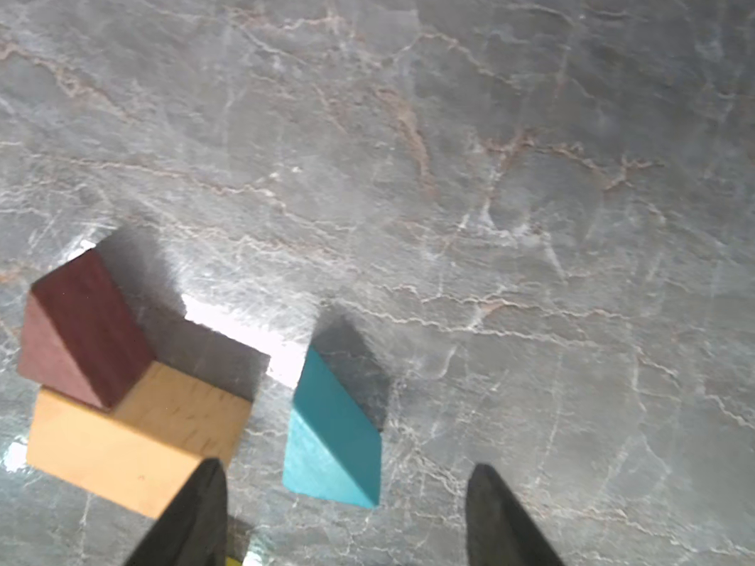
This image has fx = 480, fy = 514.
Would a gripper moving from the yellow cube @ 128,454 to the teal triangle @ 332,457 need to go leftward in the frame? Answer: no
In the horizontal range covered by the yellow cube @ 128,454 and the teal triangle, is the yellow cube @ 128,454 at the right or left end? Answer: left
